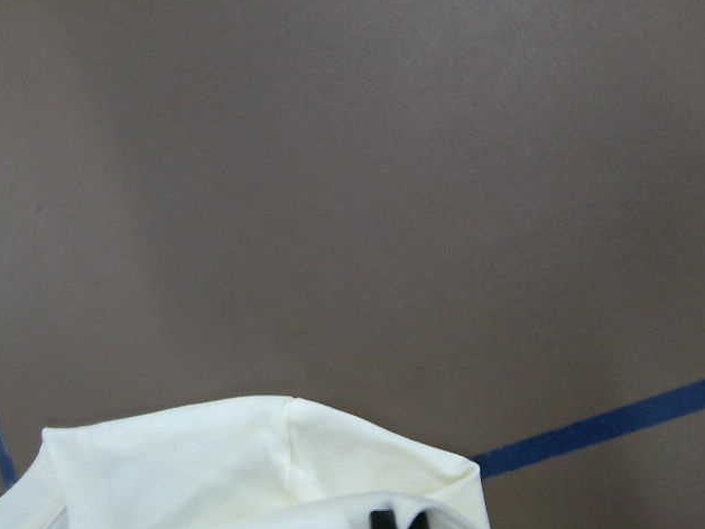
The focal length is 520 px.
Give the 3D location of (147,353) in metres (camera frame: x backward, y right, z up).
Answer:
(-0.249, -0.098, -0.043)

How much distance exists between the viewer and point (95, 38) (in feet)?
0.847

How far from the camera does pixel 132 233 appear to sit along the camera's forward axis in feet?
0.826

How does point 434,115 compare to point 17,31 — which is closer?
point 434,115

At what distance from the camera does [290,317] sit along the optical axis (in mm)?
230

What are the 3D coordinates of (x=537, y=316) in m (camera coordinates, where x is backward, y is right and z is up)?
(-0.202, 0.072, -0.020)

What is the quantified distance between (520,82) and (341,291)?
0.112 meters

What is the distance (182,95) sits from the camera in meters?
0.245

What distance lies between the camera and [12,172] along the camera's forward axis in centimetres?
27.2

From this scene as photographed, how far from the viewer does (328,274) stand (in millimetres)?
225

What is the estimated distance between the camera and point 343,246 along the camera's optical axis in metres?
0.223

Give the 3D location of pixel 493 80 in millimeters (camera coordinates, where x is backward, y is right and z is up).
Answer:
(-207, 56, 74)

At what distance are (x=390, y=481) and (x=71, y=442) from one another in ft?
0.513

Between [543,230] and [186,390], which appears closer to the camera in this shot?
[543,230]

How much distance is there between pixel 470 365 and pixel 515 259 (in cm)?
4.6

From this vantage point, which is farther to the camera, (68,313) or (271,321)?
(68,313)

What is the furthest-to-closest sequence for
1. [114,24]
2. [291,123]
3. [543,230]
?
[114,24] → [291,123] → [543,230]

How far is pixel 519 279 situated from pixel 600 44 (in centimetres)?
9.5

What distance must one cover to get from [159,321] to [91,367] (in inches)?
1.80

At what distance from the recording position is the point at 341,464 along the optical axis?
0.219 meters

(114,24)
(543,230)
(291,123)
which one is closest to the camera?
(543,230)

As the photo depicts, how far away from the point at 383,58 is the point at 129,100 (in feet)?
0.416

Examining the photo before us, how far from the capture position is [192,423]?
9.40 inches
